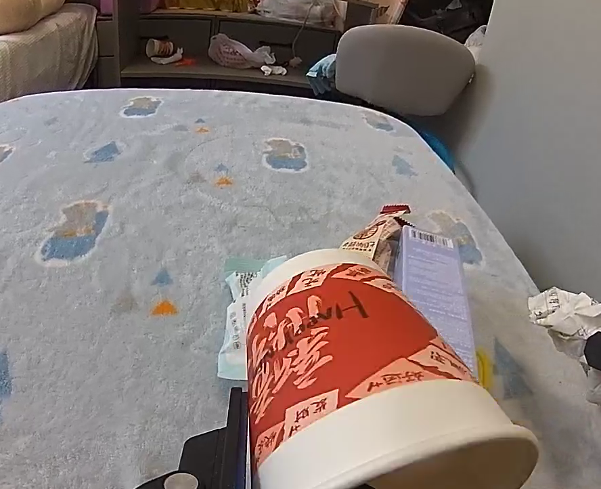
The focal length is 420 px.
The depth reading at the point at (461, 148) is 105.1 centimetres.
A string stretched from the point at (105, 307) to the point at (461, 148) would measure 102.8 centimetres.
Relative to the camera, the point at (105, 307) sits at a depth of 24.6 centimetres.
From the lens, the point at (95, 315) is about 23.9 centimetres away.
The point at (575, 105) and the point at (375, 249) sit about 64.8 centimetres from each other.
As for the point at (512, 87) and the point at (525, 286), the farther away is the point at (512, 87).
